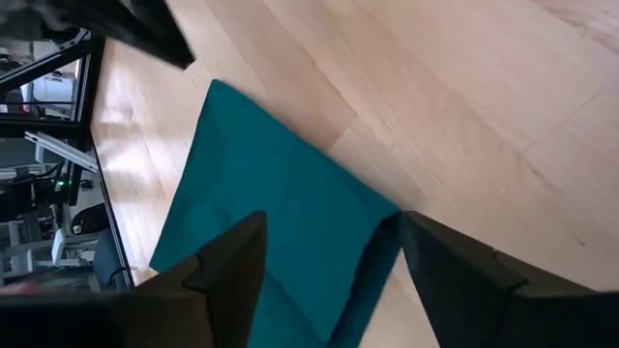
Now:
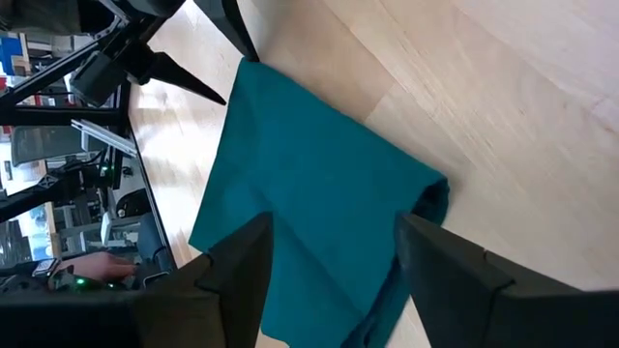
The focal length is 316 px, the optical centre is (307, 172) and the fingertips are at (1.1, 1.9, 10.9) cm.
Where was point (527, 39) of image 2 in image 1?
[471, 88]
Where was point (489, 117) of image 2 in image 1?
[439, 154]
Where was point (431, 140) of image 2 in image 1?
[389, 173]
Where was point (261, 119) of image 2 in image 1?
[229, 142]
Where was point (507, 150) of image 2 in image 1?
[454, 184]
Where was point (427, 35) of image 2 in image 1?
[385, 76]
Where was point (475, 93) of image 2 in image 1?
[427, 131]
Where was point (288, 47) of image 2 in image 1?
[258, 76]
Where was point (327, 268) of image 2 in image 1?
[290, 293]
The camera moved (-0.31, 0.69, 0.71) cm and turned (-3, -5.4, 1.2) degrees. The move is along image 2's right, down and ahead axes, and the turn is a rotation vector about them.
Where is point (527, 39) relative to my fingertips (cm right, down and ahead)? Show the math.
Same point in image 1: (471, 88)
Lens distortion: small
Corrected for the turn = (471, 88) rotated by (3, 5.4, -1.2) degrees = (512, 61)
Disparity in y = 61 - 39 = 22 px
Pixels from centre = 61 - 172 = -111 px
Depth = (focal length · move down - pixels from centre · move ahead) / disparity = (316 · 0.69 - (-111) · 0.71) / 22 = (218.04 - (-78.81)) / 22 = 296.85 / 22 = 13.5 cm
Right of the camera ≈ 9.5 cm
Down from the camera ≈ -5.8 cm
From the fingertips = (right, down, depth) - fingertips = (9.5, -5.8, 13.5) - (1.1, 1.9, 10.9) = (8.4, -7.7, 2.6) cm
Between the fingers? no
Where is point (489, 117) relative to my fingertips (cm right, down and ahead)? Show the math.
Same point in image 1: (439, 154)
Lens distortion: small
Corrected for the turn = (439, 154) rotated by (3, 5.4, -1.2) degrees = (476, 133)
Disparity in y = 133 - 117 = 16 px
Pixels from centre = 133 - 172 = -39 px
Depth = (focal length · move down - pixels from centre · move ahead) / disparity = (316 · 0.69 - (-39) · 0.71) / 16 = (218.04 - (-27.69)) / 16 = 245.73 / 16 = 15.4 cm
Right of the camera = (x - centre x) · depth / focal length = (489 - 307) · 15.4 / 316 = 8.9 cm
Down from the camera = (y - centre y) · depth / focal length = (117 - 172) · 15.4 / 316 = -2.7 cm
From the fingertips = (right, down, depth) - fingertips = (8.9, -2.7, 15.4) - (1.1, 1.9, 10.9) = (7.8, -4.6, 4.5) cm
Between the fingers? no
